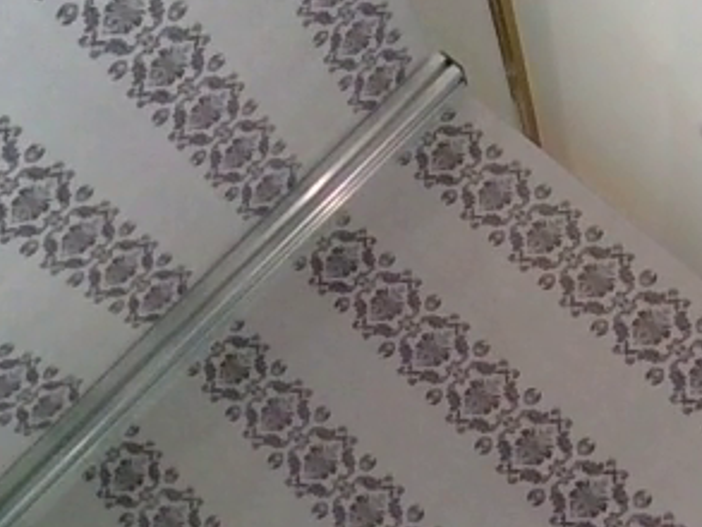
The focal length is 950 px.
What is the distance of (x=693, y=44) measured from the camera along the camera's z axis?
2.693 m

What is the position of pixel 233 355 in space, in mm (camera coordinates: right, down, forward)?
(-104, 84, 844)

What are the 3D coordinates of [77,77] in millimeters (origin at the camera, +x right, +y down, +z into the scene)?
(-175, -118, 632)

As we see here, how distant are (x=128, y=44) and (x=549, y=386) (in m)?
0.404

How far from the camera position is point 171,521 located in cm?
80.5

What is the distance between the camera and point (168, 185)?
2.471 ft

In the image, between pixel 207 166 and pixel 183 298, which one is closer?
pixel 207 166

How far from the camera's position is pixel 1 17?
56.9 cm

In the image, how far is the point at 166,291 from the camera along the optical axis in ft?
2.721

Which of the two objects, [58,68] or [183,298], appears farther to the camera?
[183,298]

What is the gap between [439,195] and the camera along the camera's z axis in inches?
33.13

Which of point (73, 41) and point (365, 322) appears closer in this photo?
point (73, 41)

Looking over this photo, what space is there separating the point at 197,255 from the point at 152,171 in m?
0.115

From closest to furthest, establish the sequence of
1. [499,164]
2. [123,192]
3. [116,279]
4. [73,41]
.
[73,41] < [123,192] < [116,279] < [499,164]

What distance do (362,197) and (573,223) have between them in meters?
0.191

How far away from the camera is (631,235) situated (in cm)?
77.4

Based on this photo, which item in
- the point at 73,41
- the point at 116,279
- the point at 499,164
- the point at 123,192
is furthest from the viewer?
the point at 499,164

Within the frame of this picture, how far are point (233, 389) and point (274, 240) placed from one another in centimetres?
13.6

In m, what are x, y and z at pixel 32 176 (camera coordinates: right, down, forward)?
(-0.215, -0.057, 0.656)

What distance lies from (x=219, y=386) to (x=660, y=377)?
14.83 inches

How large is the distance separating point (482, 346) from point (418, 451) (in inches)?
4.04

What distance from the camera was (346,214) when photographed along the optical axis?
862 millimetres

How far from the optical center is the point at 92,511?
0.830 m
